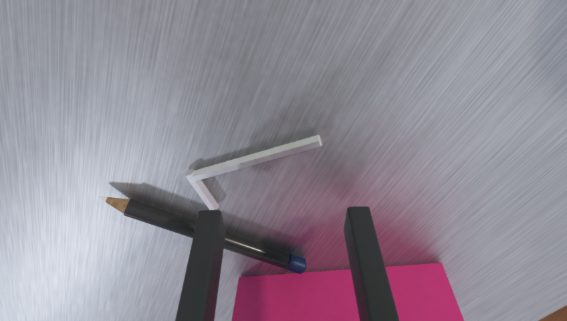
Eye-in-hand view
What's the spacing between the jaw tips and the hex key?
27 millimeters.

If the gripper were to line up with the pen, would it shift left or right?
Left.

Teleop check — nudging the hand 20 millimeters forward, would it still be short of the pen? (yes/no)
No.

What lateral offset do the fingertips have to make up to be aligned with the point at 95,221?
Left: 90 millimeters.

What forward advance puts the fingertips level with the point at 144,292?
13 millimeters.

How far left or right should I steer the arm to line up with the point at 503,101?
Right: 74 millimeters.

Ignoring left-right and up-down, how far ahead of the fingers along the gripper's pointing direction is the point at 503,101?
14 millimeters.

